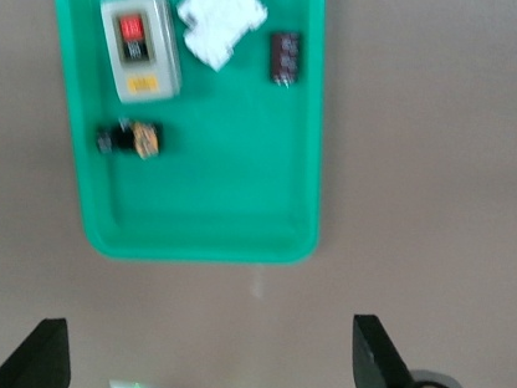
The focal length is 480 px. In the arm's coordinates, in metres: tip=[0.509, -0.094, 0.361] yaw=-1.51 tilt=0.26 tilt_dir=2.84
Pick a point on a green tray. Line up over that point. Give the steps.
Green tray: pixel (230, 190)
Going straight down, the gripper lands at: (265, 89)
Error right in the picture ≈ -0.040 m
Error up in the picture ≈ -0.117 m
Picture right, in the arm's axes = (cos(yaw), sin(yaw)) = (cos(-1.51), sin(-1.51)) = (0.061, -0.998)
Picture up, in the arm's axes = (-sin(yaw), cos(yaw)) = (0.998, 0.061)
Move = error right × picture right + error up × picture up = -0.040 × (0.061, -0.998) + (-0.117) × (0.998, 0.061) = (-0.119, 0.033) m
Target = tip + move = (0.509, -0.094) + (-0.119, 0.033) = (0.390, -0.061) m
Length of the move = √((-0.119)² + 0.033²) = 0.123 m
Lined up to begin with (within 0.02 m)? 0.123 ≥ 0.02, so no
